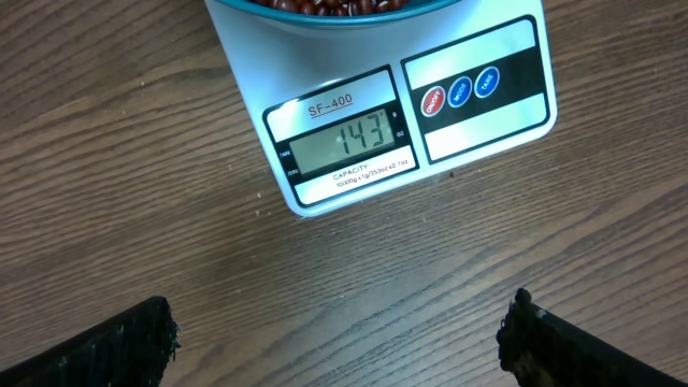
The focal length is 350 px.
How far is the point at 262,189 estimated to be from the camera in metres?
0.203

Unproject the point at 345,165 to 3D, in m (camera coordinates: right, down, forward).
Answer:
(0.000, -0.015, 0.185)

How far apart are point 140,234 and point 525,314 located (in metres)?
0.206

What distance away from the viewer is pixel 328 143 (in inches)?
7.14

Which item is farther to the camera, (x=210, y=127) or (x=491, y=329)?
(x=491, y=329)

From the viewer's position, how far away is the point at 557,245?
0.214 m

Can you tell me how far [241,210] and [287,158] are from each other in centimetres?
4.8

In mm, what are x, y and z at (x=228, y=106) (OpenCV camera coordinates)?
(-66, -49, 194)

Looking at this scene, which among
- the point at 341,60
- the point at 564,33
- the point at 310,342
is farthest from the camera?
the point at 310,342

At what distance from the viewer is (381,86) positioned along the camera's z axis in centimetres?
17.4

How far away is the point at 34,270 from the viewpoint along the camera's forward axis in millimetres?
209

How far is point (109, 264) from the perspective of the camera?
210mm

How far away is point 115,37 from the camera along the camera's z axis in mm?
186

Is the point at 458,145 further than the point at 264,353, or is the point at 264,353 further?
the point at 264,353

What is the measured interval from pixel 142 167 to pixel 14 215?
0.271ft

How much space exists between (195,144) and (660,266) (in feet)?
0.964

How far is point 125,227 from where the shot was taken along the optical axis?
0.675 feet

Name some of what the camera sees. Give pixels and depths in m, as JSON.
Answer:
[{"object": "scale", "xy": [478, 124], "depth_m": 0.183}]
